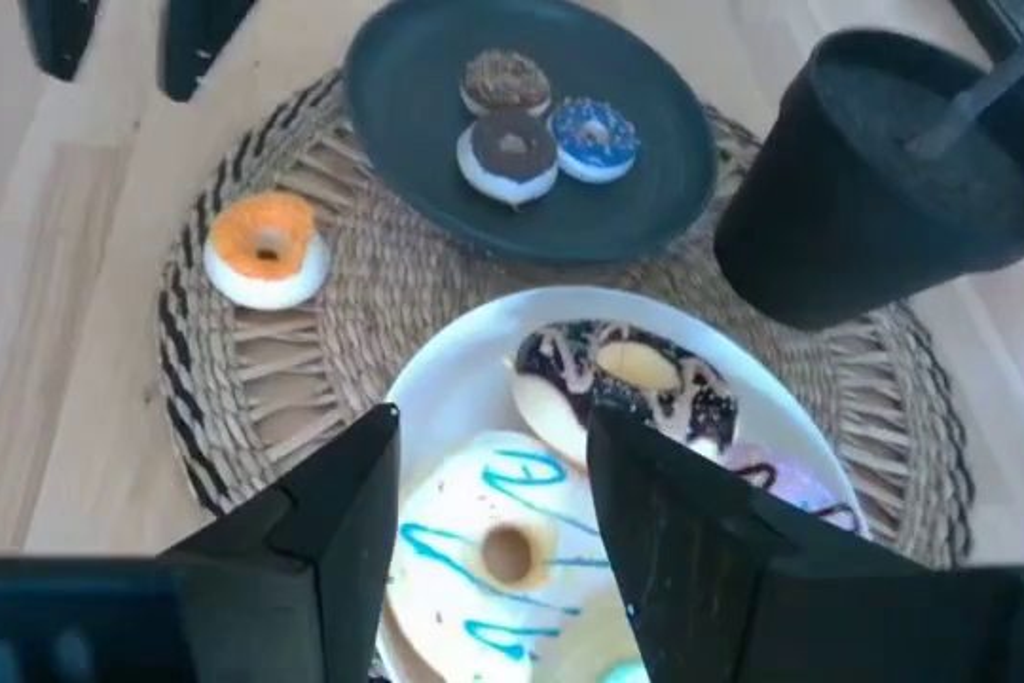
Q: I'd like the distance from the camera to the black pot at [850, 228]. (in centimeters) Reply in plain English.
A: The depth of the black pot at [850, 228] is 24.8 cm.
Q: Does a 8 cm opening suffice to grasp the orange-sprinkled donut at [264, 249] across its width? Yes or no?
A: Yes
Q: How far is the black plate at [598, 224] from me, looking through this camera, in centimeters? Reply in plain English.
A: The black plate at [598, 224] appears at a camera distance of 30.5 cm.
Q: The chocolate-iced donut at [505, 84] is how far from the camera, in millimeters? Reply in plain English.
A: The chocolate-iced donut at [505, 84] is at a depth of 322 mm.
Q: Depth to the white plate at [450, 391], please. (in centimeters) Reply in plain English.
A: Looking through the camera, the white plate at [450, 391] is about 24.5 cm away.
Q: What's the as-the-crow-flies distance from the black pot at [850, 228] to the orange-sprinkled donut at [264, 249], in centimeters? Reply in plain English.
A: The distance of the black pot at [850, 228] from the orange-sprinkled donut at [264, 249] is about 23.7 cm.
